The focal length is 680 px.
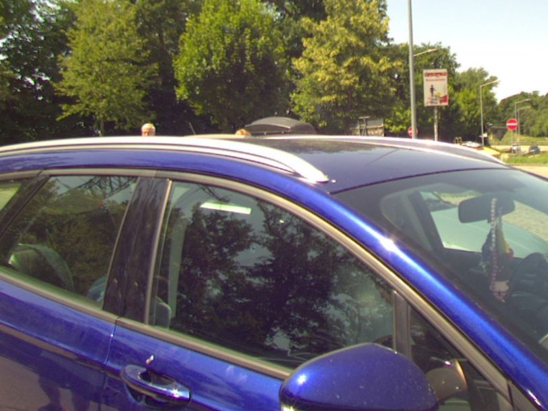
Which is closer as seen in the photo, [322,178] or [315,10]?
[322,178]

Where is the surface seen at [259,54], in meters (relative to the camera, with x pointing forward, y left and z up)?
(34.42, 0.70, 7.56)

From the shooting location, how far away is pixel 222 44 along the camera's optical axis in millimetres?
34261

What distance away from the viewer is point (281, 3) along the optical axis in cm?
7058

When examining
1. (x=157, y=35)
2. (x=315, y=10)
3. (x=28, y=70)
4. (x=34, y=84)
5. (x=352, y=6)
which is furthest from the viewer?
(x=315, y=10)

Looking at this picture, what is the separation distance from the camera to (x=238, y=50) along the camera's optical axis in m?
34.3

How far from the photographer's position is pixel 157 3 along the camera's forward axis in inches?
1849

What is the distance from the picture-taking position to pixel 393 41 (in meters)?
23.7

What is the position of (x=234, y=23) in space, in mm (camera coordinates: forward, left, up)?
(34924, 2056, 9297)

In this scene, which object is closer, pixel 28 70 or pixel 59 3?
pixel 28 70

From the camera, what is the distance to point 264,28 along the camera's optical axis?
3573 cm

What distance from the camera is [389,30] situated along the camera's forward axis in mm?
23376

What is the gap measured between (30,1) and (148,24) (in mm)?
7553

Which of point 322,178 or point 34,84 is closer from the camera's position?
point 322,178

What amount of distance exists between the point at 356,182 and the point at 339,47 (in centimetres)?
2183

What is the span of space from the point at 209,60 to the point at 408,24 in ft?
39.9

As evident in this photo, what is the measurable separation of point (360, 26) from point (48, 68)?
2110 cm

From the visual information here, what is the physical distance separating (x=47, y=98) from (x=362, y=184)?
38.7 meters

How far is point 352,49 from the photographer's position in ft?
77.4

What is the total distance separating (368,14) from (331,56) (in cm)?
214

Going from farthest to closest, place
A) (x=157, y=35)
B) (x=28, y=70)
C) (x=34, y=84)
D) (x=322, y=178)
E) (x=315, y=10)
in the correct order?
(x=315, y=10), (x=157, y=35), (x=34, y=84), (x=28, y=70), (x=322, y=178)

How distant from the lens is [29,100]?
39.3 m

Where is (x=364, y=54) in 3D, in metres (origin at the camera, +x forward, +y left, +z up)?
(24.11, -3.32, 5.34)
